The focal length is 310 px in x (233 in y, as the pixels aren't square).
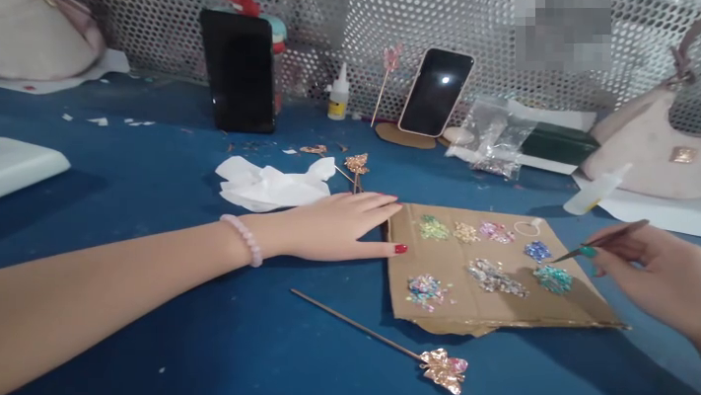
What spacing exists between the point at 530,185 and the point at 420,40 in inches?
44.62

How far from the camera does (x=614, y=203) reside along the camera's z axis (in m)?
0.439

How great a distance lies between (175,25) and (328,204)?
0.477 meters

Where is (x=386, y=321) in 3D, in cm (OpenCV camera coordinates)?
(2.7, 12.5, 21.7)

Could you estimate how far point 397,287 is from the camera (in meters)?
0.240

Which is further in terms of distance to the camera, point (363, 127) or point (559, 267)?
point (363, 127)

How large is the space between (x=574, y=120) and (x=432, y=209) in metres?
0.342

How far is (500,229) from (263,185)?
0.258m

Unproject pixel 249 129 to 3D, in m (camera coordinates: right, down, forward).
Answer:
(-0.140, -0.123, 0.465)

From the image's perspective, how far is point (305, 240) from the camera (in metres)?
0.250

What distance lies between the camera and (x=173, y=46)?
22.03 inches

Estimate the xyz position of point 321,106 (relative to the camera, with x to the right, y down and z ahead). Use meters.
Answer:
(-0.052, -0.220, 0.622)

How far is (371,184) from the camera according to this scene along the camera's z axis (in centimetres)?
38.4

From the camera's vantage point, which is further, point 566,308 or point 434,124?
point 434,124

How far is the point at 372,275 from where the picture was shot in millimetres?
255

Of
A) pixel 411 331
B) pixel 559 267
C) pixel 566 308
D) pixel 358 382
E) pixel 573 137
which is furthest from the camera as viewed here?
pixel 573 137

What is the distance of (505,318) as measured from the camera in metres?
0.223

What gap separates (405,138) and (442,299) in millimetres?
380

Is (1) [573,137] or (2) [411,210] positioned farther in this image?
(1) [573,137]

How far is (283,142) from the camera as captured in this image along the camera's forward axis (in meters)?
0.452

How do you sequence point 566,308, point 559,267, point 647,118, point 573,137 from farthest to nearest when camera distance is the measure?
point 573,137 → point 647,118 → point 559,267 → point 566,308

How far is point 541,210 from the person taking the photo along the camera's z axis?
15.59 inches

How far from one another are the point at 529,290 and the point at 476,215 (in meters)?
0.126
